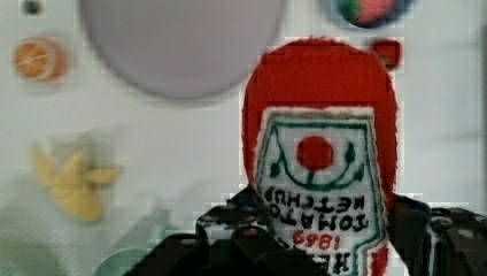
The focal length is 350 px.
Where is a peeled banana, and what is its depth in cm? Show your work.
Location: (71, 182)
Edges: (57, 204), (83, 151)
Span in pixels = sqrt((83 - 57)^2 + (204 - 151)^2) = 59 px
Real span: about 7.6 cm
Depth = focal length * real span / span in pixels = 350 * 7.6 / 59 = 45.1 cm
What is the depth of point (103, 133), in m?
0.471
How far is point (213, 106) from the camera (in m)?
0.465
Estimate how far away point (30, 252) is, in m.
0.460
